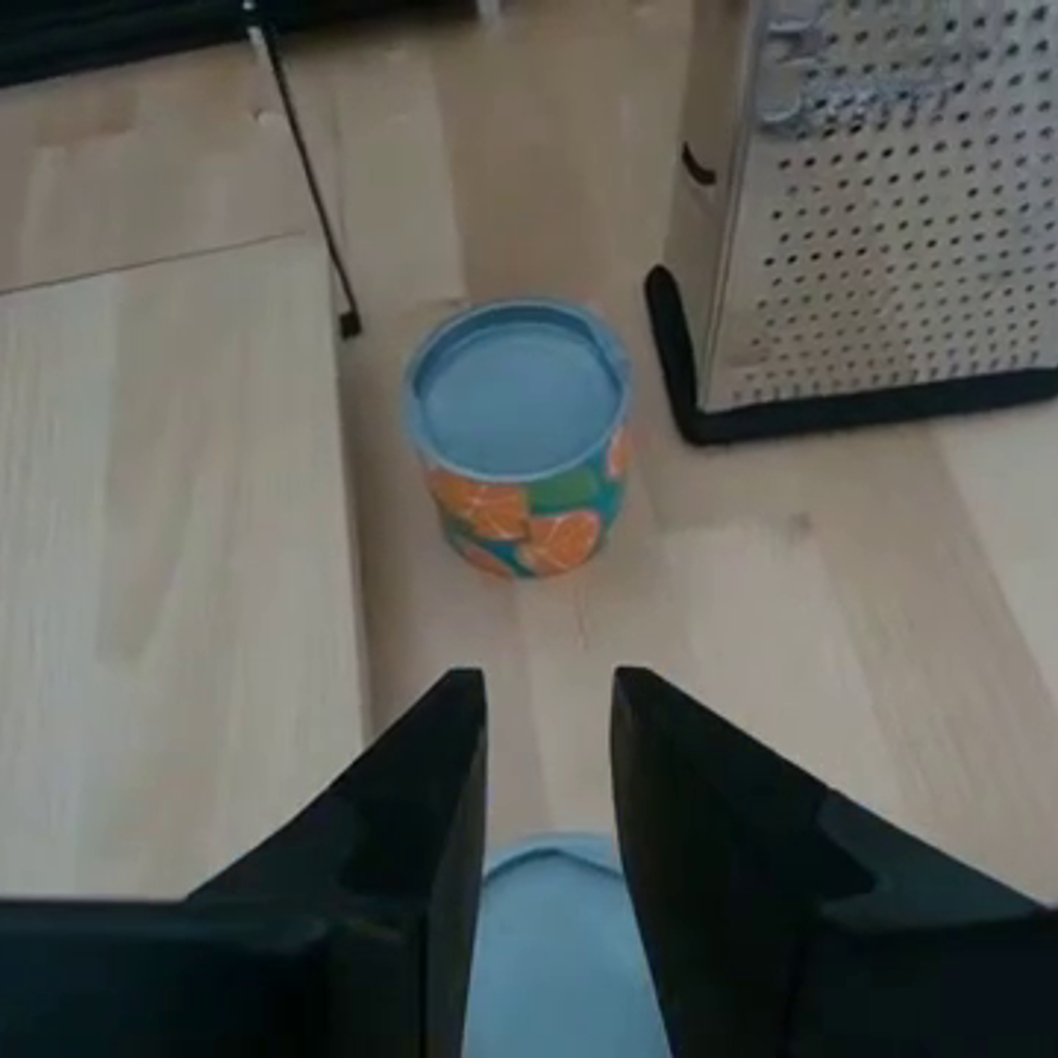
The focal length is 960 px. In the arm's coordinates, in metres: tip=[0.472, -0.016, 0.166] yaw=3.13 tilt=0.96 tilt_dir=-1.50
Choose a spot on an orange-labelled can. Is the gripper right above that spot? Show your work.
Orange-labelled can: at (518, 436)
Going straight down, the gripper lands at: (571, 929)
Offset right in the picture ~ -0.004 m
Offset up in the picture ~ 0.127 m
Picture right, in the arm's axes = (cos(yaw), sin(yaw)) = (cos(3.13), sin(3.13)) = (-1.000, 0.012)
Picture up, in the arm's axes = (-sin(yaw), cos(yaw)) = (-0.012, -1.000)
Move = offset right * picture right + offset up * picture up = -0.004 * (-1.000, 0.012) + 0.127 * (-0.012, -1.000) = (0.002, -0.127) m
Goal = tip + move = (0.472, -0.016) + (0.002, -0.127) = (0.474, -0.143) m
Length of the move = sqrt(0.002**2 + (-0.127)**2) = 0.127 m
Lined up (within 0.02 m)? 0.127 >= 0.02, so no
